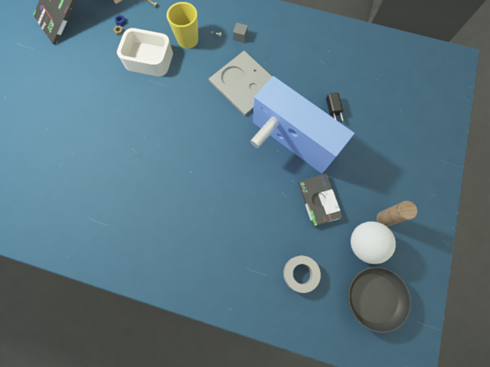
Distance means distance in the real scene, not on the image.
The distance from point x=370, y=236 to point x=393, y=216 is 2 inches.
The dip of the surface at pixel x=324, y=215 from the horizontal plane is 0°.
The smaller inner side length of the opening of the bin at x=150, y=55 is 2 inches.
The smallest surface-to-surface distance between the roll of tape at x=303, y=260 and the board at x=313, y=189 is 2 inches.
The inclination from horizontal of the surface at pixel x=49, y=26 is 37°.
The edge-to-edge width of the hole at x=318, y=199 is 1 inch.
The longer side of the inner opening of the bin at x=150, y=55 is 3 inches.
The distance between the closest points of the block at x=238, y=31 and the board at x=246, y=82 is 1 inch.
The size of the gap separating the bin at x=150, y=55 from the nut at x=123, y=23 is 2 inches.
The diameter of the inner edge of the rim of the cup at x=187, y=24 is 2 inches.
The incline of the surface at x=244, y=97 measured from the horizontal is 0°.
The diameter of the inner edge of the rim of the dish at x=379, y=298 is 4 inches.
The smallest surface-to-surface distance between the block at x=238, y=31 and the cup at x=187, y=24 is 3 inches.
